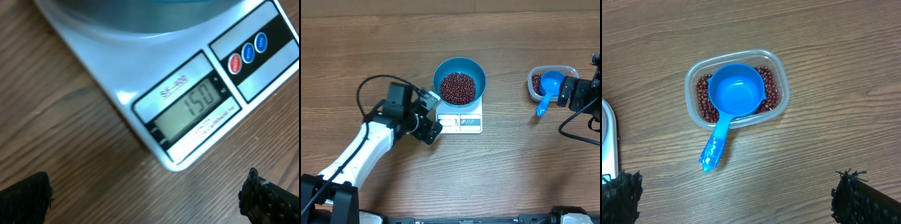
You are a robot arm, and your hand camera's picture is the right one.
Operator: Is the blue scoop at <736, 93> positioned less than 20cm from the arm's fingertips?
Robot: nope
